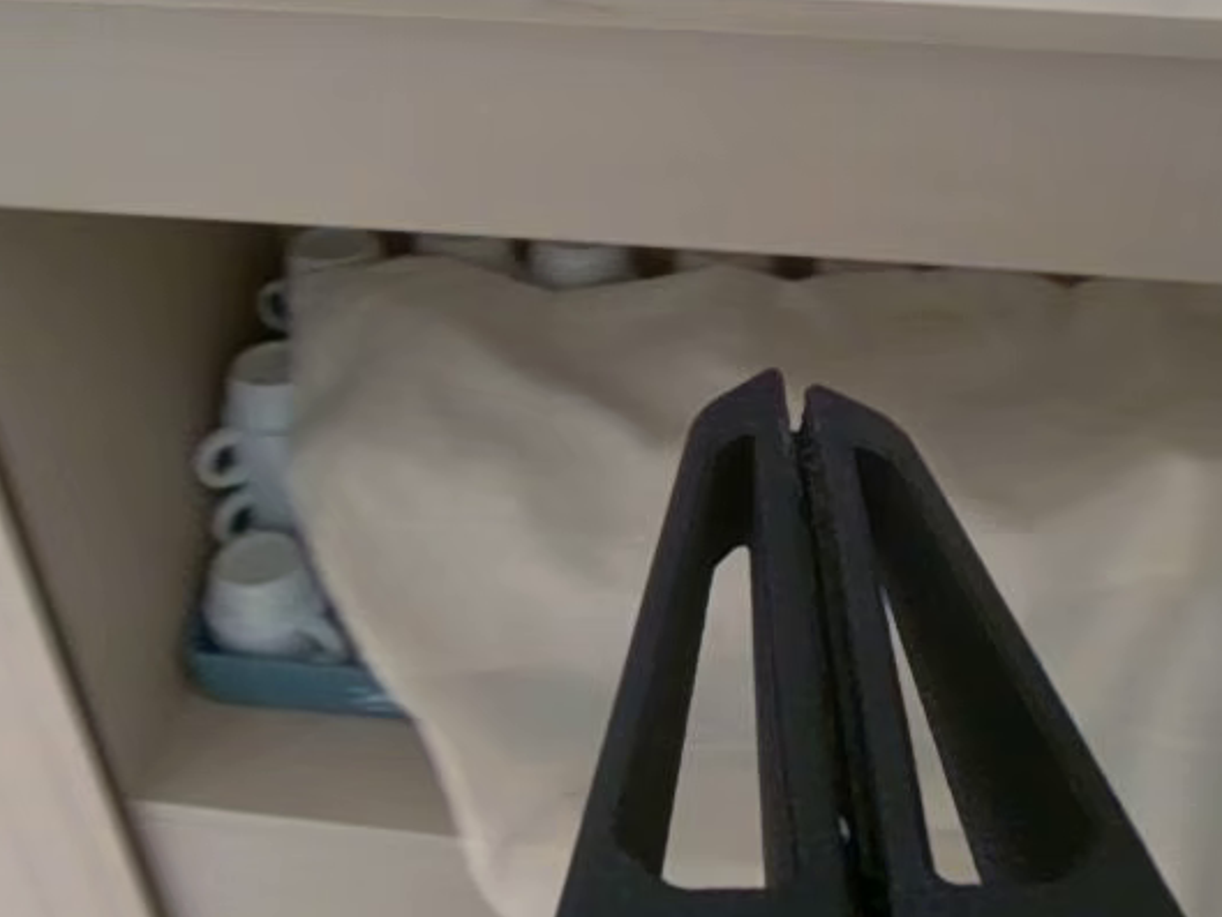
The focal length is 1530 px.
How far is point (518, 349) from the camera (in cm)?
87.9
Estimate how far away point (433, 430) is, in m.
0.860
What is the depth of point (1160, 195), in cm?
56.2
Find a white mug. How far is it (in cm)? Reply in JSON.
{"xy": [266, 620], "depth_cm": 91.0}
